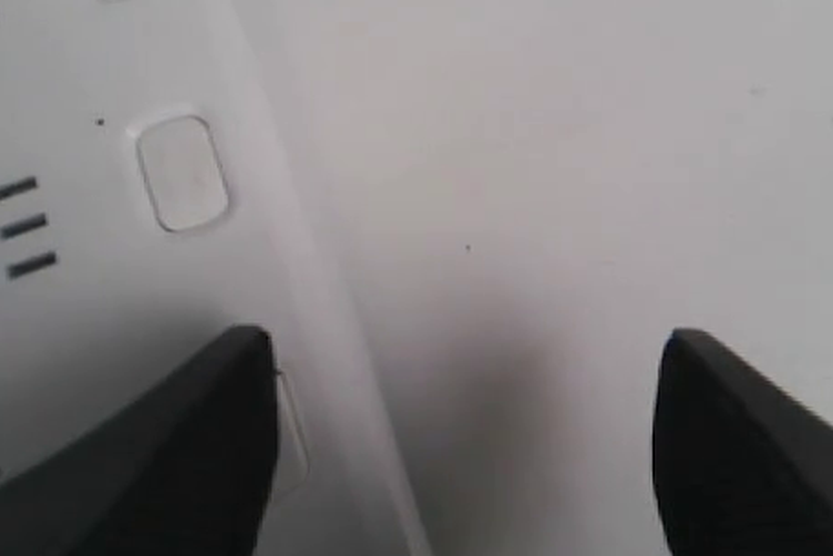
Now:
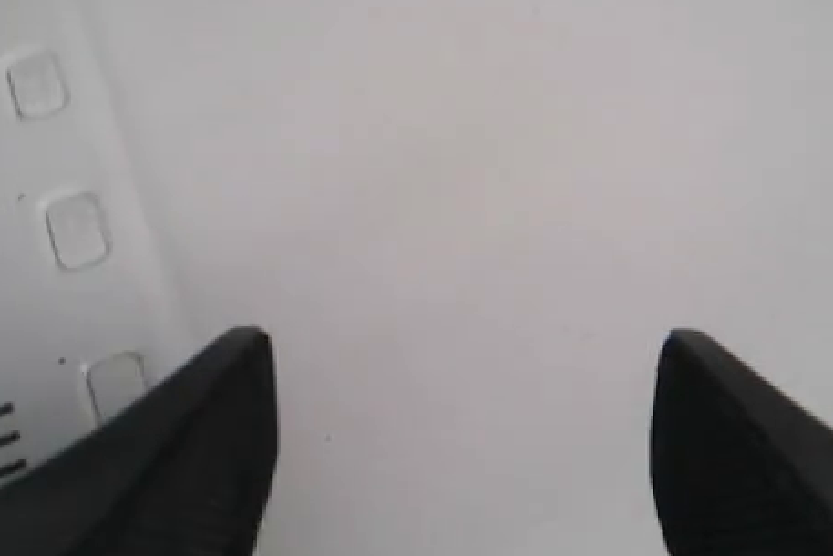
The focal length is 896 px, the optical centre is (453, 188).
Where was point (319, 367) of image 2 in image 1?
[451, 160]
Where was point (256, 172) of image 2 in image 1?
out of view
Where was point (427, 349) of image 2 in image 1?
[597, 142]
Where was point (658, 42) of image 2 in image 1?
out of view
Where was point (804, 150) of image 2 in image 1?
out of view
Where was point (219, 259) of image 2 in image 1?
[317, 14]
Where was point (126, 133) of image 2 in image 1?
out of view
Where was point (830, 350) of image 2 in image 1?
out of view
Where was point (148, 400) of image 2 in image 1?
on the gripper
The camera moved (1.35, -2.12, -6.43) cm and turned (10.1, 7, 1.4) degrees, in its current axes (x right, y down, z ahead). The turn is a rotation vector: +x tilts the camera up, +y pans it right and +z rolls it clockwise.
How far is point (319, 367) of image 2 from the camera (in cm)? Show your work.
Match in image 1: (451, 160)
Lens distortion: small
Corrected for the turn = (451, 160) rotated by (-10.1, -7, -1.4) degrees = (341, 321)
Parallax in y = 321 - 367 = -46 px
Pixels from centre = 321 - 188 = 133 px
Depth = (focal length · move down - pixels from centre · move ahead) / parallax = (896 · (-2.12) - 133 · (-6.43)) / (-46) = (-1899.52 - (-855.19)) / (-46) = -1044.33 / (-46) = 22.7 cm
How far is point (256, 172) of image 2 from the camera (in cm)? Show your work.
Match in image 1: out of view, so can't triangulate
Estimated depth ≈ 25.0 cm
